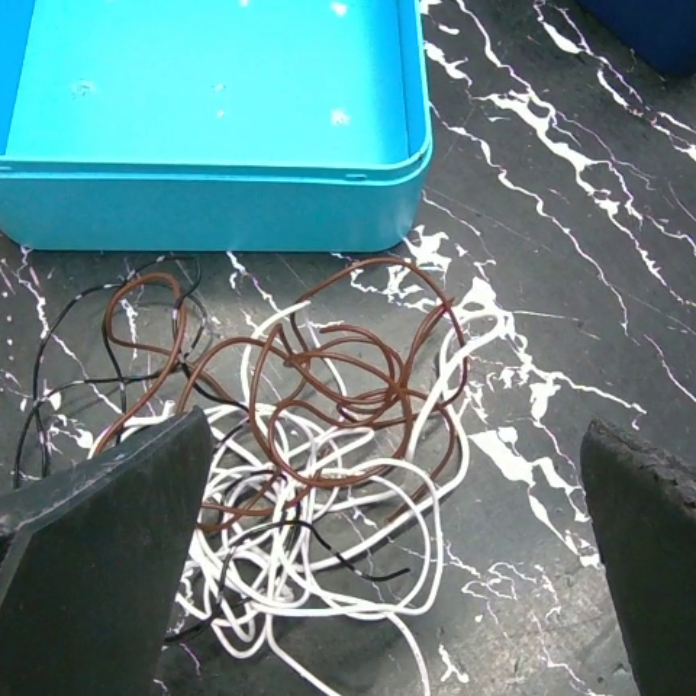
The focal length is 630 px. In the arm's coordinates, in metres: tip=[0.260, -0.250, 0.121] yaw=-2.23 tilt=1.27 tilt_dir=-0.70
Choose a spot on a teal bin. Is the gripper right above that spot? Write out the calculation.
Teal bin: pixel (148, 123)
Going straight down, the gripper lands at: (356, 500)
Gap right in the image ≈ -0.103 m
Gap up in the image ≈ 0.171 m
Image right, in the arm's axes = (cos(yaw), sin(yaw)) = (cos(-2.23), sin(-2.23)) = (-0.612, -0.790)
Image up, in the arm's axes = (-sin(yaw), cos(yaw)) = (0.790, -0.612)
Move = gap right × image right + gap up × image up = -0.103 × (-0.612, -0.790) + 0.171 × (0.790, -0.612) = (0.198, -0.023) m
New position = tip + move = (0.260, -0.250) + (0.198, -0.023) = (0.458, -0.273) m
Distance to move = √(0.198² + (-0.023)²) = 0.199 m
Lined up (within 0.02 m)? 0.199 ≥ 0.02, so no
